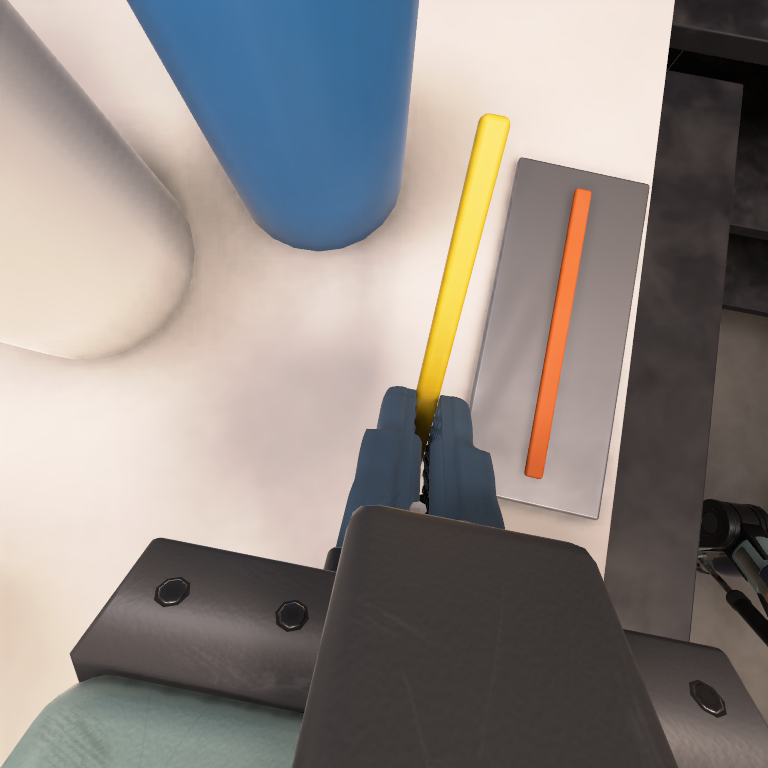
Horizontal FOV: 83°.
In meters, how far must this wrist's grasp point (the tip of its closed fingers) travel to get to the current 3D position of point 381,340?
0.101

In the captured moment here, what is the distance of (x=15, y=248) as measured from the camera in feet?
0.482

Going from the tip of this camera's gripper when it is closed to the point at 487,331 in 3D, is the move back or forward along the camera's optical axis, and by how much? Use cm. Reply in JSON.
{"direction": "forward", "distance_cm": 8.7}

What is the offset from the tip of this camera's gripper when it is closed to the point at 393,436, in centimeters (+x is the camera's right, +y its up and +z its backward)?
(-1.1, 0.0, 3.6)

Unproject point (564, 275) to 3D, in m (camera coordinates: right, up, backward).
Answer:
(0.102, 0.062, -0.245)

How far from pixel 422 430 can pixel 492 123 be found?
0.314ft

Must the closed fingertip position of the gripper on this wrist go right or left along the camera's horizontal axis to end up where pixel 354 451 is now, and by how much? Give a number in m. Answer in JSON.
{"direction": "left", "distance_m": 0.030}

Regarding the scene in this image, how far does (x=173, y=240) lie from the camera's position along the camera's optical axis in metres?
0.228

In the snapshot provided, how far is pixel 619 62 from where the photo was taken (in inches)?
10.78

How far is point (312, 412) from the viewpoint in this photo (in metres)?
0.243

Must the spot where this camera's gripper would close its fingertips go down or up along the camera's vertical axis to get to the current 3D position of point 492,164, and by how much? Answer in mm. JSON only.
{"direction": "up", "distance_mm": 73}

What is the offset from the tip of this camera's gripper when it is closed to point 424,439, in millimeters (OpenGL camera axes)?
(1, -6, 0)

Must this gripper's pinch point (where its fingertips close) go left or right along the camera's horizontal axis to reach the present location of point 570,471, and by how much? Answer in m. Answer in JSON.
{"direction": "right", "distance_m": 0.088}

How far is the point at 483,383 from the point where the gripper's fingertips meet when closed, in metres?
0.094

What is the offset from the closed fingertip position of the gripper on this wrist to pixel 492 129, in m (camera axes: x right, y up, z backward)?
(0.014, 0.080, 0.047)

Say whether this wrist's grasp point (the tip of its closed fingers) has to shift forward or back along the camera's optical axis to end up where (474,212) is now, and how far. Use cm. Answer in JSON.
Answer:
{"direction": "back", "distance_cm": 3.7}

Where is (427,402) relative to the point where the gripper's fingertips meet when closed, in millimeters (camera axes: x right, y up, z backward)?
(2, 8, 7)

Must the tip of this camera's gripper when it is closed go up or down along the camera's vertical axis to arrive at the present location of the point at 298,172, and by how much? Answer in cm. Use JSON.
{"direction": "up", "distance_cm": 10.3}
